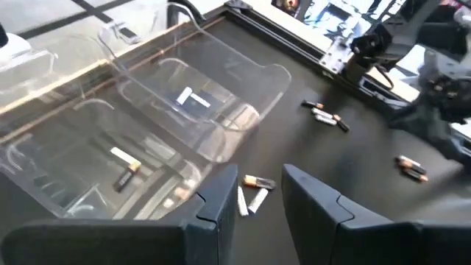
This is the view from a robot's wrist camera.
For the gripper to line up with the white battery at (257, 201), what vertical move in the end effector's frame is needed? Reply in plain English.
Aligning the fingers with the white battery at (257, 201), as seen in the wrist camera, takes a vertical move of 6.2 inches down.

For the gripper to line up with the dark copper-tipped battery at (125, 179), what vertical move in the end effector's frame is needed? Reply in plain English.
Aligning the fingers with the dark copper-tipped battery at (125, 179), as seen in the wrist camera, takes a vertical move of 4.5 inches down.

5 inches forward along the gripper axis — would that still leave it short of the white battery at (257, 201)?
yes

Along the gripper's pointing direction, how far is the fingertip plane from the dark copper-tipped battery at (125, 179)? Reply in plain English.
The along-axis distance from the fingertips to the dark copper-tipped battery at (125, 179) works out to 7.4 inches.

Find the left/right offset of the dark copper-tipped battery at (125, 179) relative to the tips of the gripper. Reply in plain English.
Laterally, the dark copper-tipped battery at (125, 179) lies away from the gripper tips by 6.5 inches left.

